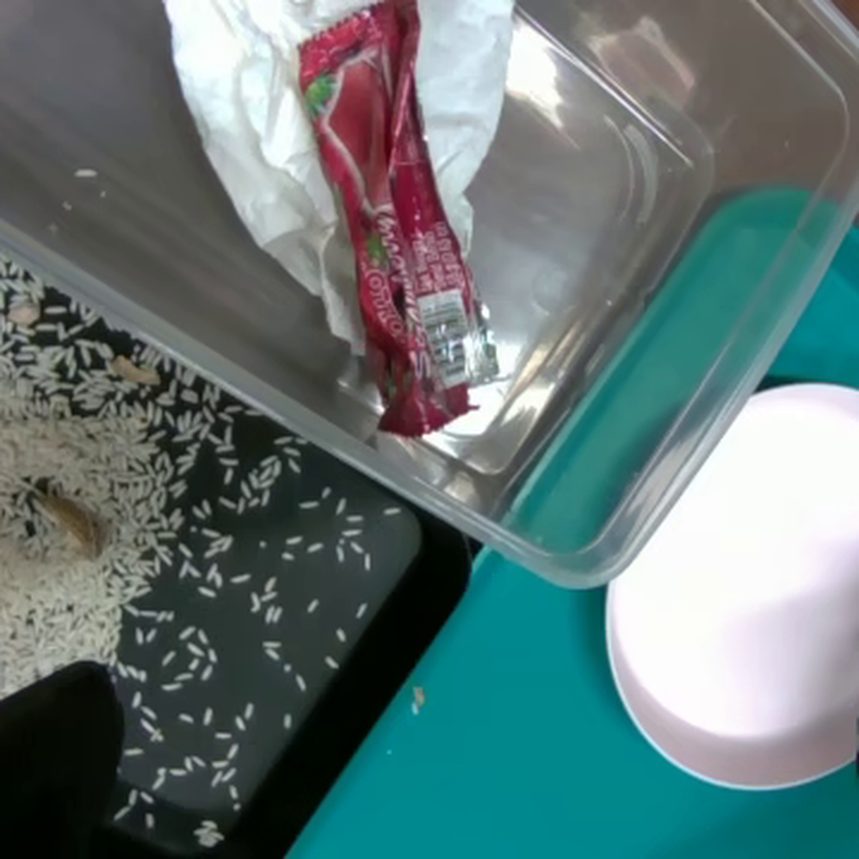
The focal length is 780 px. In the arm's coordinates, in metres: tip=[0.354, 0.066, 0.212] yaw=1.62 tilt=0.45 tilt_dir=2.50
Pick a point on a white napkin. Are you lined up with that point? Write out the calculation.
White napkin: at (239, 36)
Where the gripper would land: (331, 455)
Offset right in the picture: about -0.030 m
Offset up in the picture: about 0.137 m
Picture right, in the arm's axes = (cos(yaw), sin(yaw)) = (cos(1.62), sin(1.62)) = (-0.049, 0.999)
Picture up, in the arm's axes = (-sin(yaw), cos(yaw)) = (-0.999, -0.049)
Move = offset right * picture right + offset up * picture up = -0.030 * (-0.049, 0.999) + 0.137 * (-0.999, -0.049) = (-0.135, -0.037) m
Target = tip + move = (0.354, 0.066) + (-0.135, -0.037) = (0.219, 0.029) m
Distance to move = sqrt((-0.135)^2 + (-0.037)^2) = 0.140 m
Lined up (within 0.02 m)? 0.140 >= 0.02, so no
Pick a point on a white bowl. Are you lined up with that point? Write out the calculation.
White bowl: at (795, 571)
Where the gripper would land: (331, 455)
Offset right in the picture: about 0.213 m
Offset up in the picture: about -0.063 m
Picture right, in the arm's axes = (cos(yaw), sin(yaw)) = (cos(1.62), sin(1.62)) = (-0.049, 0.999)
Picture up, in the arm's axes = (-sin(yaw), cos(yaw)) = (-0.999, -0.049)
Move = offset right * picture right + offset up * picture up = 0.213 * (-0.049, 0.999) + (-0.063) * (-0.999, -0.049) = (0.053, 0.216) m
Target = tip + move = (0.354, 0.066) + (0.053, 0.216) = (0.407, 0.282) m
Distance to move = sqrt(0.053^2 + 0.216^2) = 0.222 m
Lined up (within 0.02 m)? 0.222 >= 0.02, so no
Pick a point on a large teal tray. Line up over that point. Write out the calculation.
Large teal tray: at (521, 774)
Where the gripper would land: (331, 455)
Offset right in the picture: about 0.079 m
Offset up in the picture: about -0.145 m
Picture right, in the arm's axes = (cos(yaw), sin(yaw)) = (cos(1.62), sin(1.62)) = (-0.049, 0.999)
Picture up, in the arm's axes = (-sin(yaw), cos(yaw)) = (-0.999, -0.049)
Move = offset right * picture right + offset up * picture up = 0.079 * (-0.049, 0.999) + (-0.145) * (-0.999, -0.049) = (0.141, 0.086) m
Target = tip + move = (0.354, 0.066) + (0.141, 0.086) = (0.495, 0.152) m
Distance to move = sqrt(0.141^2 + 0.086^2) = 0.165 m
Lined up before the move (within 0.02 m)? 0.165 >= 0.02, so no
